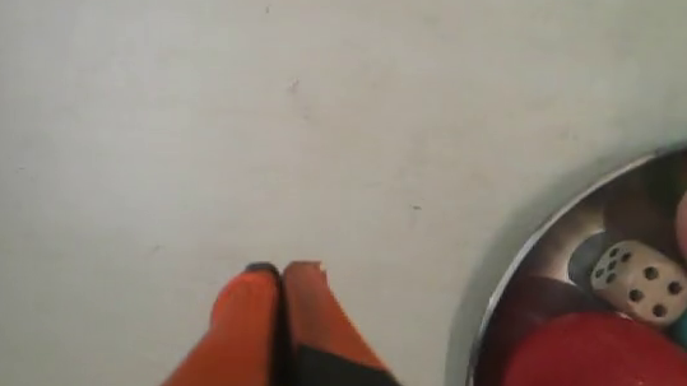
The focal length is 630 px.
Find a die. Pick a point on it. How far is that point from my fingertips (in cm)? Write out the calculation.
Where the fingertips would meet: pixel (285, 308), depth ≈ 12.0 cm
Die: pixel (639, 280), depth ≈ 27.2 cm
Forward = object depth − fingertip depth = 27.2 − 12.0 = 15.2 cm
Right of the fingertips ≈ 15.4 cm
Down from the fingertips ≈ 2.8 cm
Distance = √(forward² + right² + down²) = √(15.2² + 15.4² + 2.8²) = 21.8 cm
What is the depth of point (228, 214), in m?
0.314
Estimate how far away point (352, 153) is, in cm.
31.0
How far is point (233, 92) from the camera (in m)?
0.317
